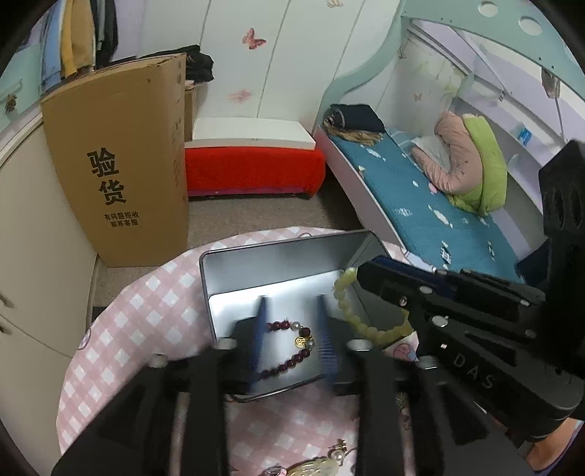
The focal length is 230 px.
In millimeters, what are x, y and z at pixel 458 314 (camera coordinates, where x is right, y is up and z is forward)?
(72, -30, 77)

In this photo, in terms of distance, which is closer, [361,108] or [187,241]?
[187,241]

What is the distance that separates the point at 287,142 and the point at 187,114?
0.54 m

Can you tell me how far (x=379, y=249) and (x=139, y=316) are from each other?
221mm

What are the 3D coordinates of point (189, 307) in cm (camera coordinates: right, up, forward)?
(-9.2, -5.5, 17.9)

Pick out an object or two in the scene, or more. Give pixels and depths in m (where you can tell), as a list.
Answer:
- dark red bead bracelet (293, 352)
- bed (421, 212): 0.921 m
- open metal tin (278, 256): 0.171 m

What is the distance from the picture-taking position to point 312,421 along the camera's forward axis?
0.466ft

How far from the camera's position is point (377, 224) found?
91.6 centimetres

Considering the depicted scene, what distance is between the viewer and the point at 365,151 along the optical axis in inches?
45.68

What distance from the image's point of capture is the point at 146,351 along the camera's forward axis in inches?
5.66

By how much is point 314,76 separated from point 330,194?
811 mm

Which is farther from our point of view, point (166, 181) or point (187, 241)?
point (187, 241)

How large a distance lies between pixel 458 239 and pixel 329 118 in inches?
38.96

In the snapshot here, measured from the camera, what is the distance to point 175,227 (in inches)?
31.58

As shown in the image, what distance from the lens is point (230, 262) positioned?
0.15 m

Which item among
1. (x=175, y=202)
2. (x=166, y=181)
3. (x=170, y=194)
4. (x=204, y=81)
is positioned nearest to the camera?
(x=166, y=181)

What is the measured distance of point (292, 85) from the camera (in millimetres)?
1106

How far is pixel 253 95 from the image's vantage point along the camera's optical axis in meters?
1.10
